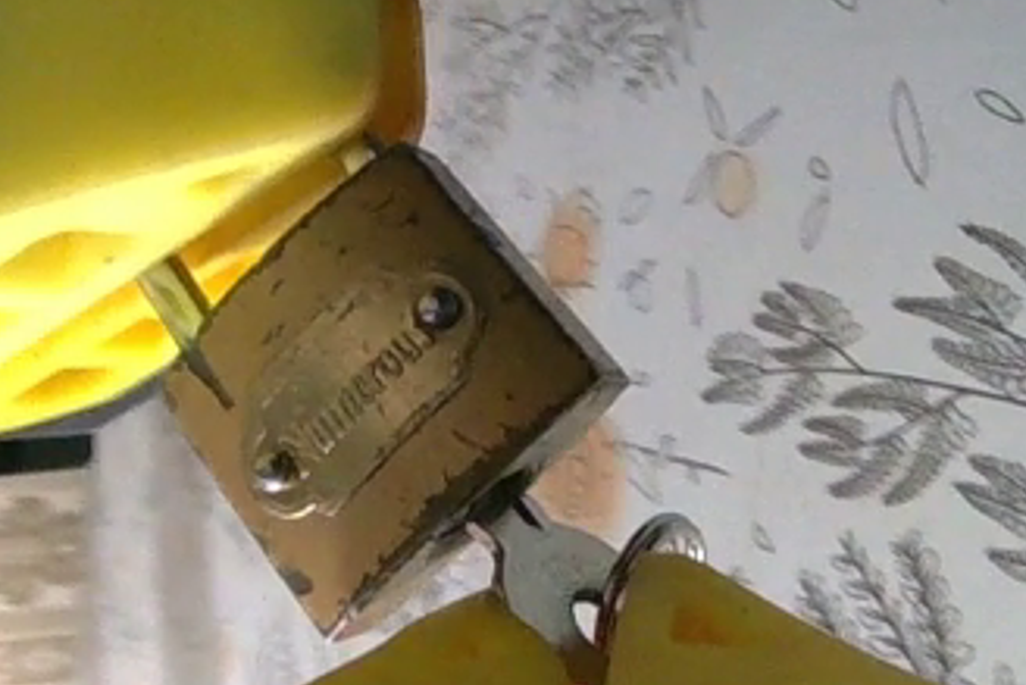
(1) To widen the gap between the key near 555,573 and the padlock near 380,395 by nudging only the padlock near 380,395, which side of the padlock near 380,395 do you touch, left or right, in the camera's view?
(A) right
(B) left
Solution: (A) right
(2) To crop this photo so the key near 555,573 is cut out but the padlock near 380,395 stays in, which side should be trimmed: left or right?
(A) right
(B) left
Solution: (A) right
